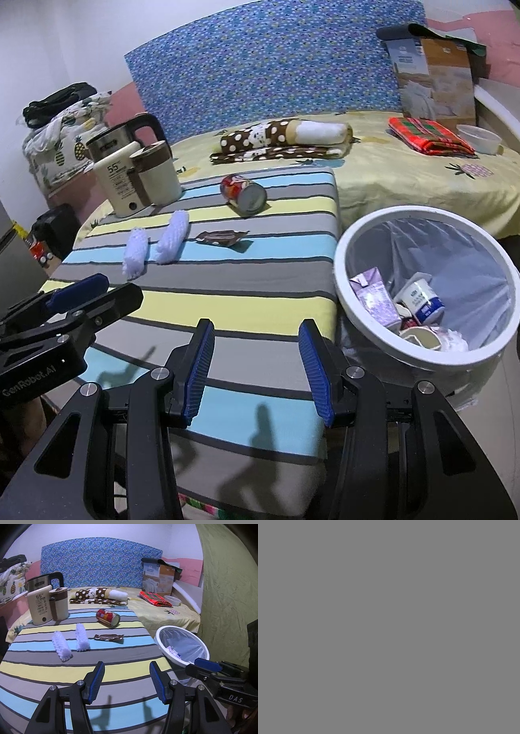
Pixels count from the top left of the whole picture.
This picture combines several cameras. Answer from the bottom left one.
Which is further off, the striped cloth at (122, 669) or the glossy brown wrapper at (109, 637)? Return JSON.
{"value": "glossy brown wrapper"}
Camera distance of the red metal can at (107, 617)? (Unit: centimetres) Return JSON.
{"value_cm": 33.7}
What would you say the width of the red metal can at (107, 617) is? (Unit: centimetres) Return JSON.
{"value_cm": 4.9}
